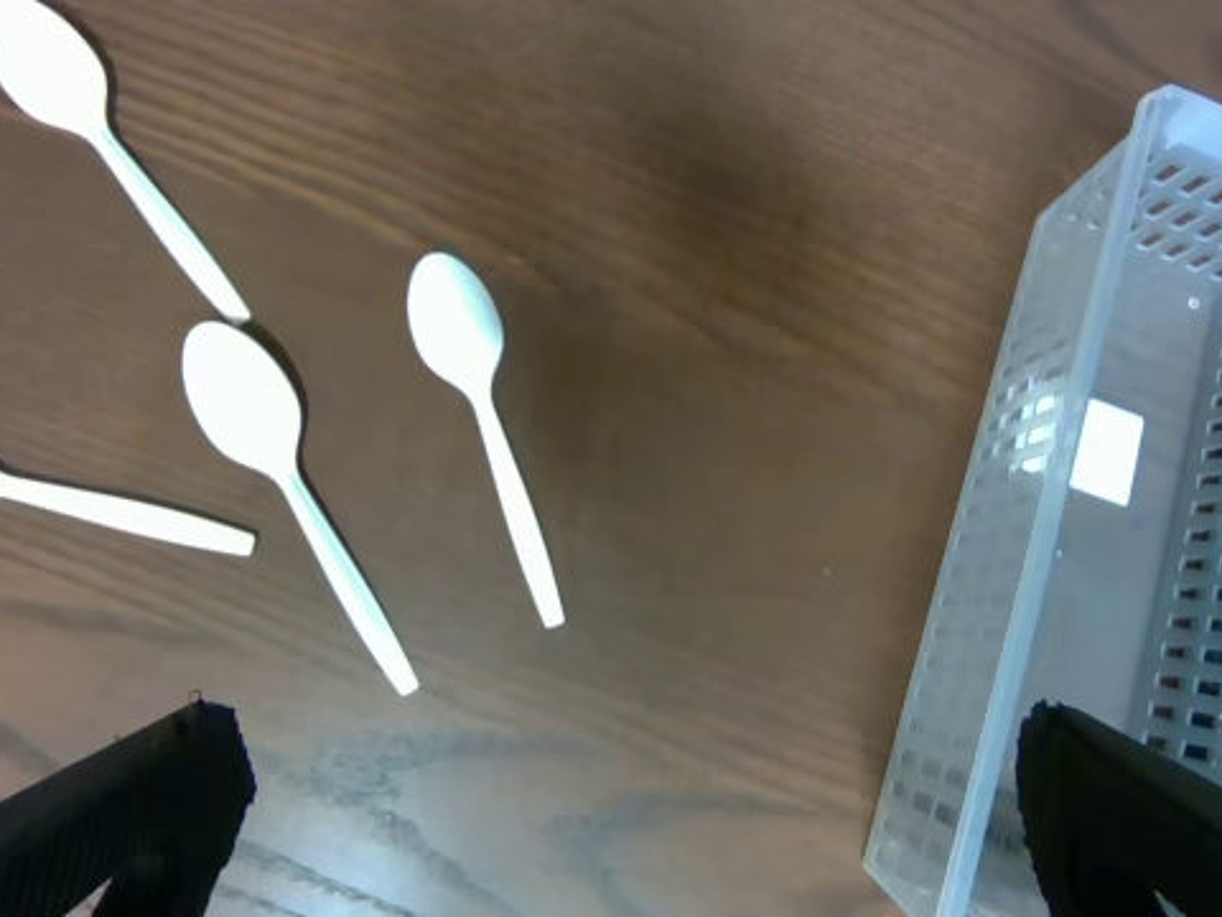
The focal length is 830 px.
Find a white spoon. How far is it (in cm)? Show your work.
Pixel: (240, 390)
Edge pixels: (205, 324), (367, 648)
Apparent size = sqrt((367 - 205)^2 + (648 - 324)^2) = 362 px
Physical size: about 14.8 cm
Depth = focal length * physical size / apparent size = 830 * 14.8 / 362 = 33.9 cm
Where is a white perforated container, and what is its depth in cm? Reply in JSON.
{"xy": [1157, 589], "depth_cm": 38.0}
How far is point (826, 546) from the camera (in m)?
0.36
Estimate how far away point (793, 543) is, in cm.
36.3
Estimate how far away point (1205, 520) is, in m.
0.37
